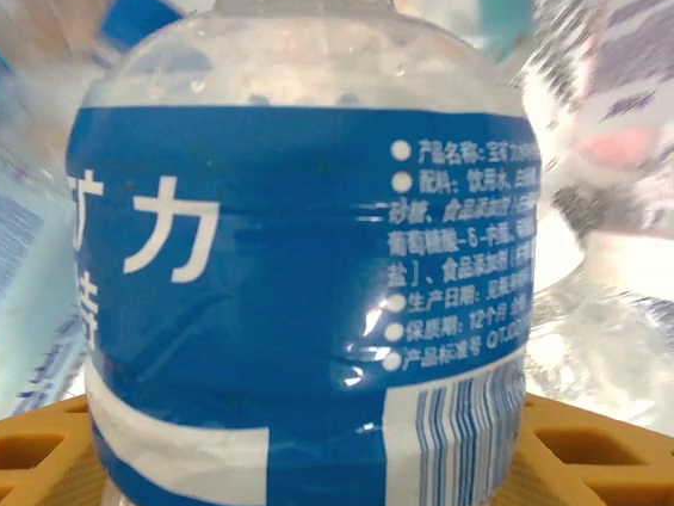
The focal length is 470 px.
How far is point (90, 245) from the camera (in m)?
0.060
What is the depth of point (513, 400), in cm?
6.3
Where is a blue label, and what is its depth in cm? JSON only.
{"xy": [292, 301], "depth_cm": 5.0}
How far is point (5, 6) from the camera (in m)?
0.141
